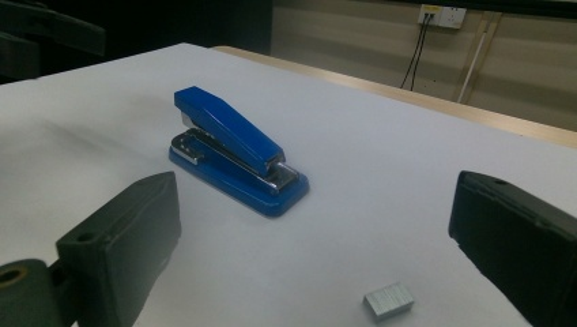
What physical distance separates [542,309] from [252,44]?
4.205ft

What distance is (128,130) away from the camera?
0.31 metres

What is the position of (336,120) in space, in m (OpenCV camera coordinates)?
(0.057, -0.050, 0.341)

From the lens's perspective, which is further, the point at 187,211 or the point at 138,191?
the point at 187,211

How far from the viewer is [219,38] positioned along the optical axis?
1.06 metres

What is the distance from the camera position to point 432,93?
1370 millimetres

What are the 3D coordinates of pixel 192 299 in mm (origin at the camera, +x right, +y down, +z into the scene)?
(-53, 76, 165)

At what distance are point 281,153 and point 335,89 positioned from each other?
23.1cm

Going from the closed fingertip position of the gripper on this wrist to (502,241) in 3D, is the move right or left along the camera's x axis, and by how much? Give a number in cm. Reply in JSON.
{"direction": "right", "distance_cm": 4.3}

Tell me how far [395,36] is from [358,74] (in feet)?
0.79

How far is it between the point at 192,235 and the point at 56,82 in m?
0.38

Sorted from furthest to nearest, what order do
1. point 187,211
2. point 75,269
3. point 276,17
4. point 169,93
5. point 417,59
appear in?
point 276,17 > point 417,59 > point 169,93 > point 187,211 > point 75,269

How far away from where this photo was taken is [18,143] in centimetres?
28.7

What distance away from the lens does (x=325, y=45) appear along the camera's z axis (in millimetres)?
1494

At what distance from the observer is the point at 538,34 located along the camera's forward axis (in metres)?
1.09

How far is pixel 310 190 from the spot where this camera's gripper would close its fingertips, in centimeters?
13.1

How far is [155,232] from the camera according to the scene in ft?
0.25

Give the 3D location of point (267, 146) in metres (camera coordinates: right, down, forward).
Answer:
(-0.015, -0.013, 0.224)

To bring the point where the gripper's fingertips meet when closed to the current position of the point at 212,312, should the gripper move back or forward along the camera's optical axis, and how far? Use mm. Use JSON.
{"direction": "forward", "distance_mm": 46}

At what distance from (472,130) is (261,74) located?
0.978 feet

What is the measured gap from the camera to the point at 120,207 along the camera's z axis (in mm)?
69

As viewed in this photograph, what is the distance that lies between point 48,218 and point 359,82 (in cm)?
45.4

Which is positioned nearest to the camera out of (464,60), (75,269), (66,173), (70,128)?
(75,269)

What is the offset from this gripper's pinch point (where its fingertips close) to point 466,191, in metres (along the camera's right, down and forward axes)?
(0.039, -0.001, -0.033)

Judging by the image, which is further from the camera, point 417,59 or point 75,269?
point 417,59

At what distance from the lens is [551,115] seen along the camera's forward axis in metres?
1.17

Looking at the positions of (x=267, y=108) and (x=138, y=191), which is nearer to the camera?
(x=138, y=191)
